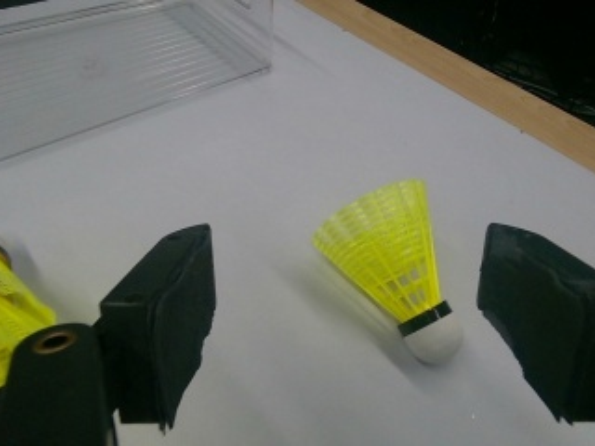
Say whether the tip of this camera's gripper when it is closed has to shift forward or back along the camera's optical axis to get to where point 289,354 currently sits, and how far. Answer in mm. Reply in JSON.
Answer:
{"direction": "forward", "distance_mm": 80}

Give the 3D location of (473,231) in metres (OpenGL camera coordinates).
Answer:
(0.110, -0.005, -0.247)

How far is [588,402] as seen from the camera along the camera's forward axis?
0.067 m

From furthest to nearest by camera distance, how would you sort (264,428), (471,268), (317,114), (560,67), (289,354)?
(560,67) > (317,114) > (471,268) > (289,354) > (264,428)

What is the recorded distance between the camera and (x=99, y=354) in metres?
0.062

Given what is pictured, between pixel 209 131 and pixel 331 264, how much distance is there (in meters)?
0.137

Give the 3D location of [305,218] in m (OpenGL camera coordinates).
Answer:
(0.005, 0.003, -0.246)

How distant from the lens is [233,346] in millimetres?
193

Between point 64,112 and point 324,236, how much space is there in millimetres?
220

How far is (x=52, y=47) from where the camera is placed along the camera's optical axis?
34.4cm

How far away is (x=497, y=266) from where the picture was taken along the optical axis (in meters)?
0.089

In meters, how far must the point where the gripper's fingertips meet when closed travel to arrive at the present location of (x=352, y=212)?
0.073

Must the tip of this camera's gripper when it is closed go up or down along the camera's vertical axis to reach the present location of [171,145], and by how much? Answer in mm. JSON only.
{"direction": "up", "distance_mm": 59}

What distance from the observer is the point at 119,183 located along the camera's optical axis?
0.835 ft

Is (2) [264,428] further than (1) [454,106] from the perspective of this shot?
No

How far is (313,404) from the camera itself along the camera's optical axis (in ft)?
0.584

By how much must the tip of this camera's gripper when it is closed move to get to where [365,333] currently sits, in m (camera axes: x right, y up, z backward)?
(0.021, -0.049, -0.088)

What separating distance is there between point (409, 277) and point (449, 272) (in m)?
0.056

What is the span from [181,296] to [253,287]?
0.459 feet

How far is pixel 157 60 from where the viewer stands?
343mm

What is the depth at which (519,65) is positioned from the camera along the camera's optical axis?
5.527 ft

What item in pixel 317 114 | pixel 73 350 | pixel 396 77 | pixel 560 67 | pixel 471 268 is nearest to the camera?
pixel 73 350

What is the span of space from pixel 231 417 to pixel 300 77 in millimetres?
270

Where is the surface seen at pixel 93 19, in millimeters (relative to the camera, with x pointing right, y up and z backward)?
(-187, 187, -376)

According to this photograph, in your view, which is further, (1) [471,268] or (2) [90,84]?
(2) [90,84]

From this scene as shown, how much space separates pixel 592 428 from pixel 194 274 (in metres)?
0.200

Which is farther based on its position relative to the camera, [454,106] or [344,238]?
[454,106]
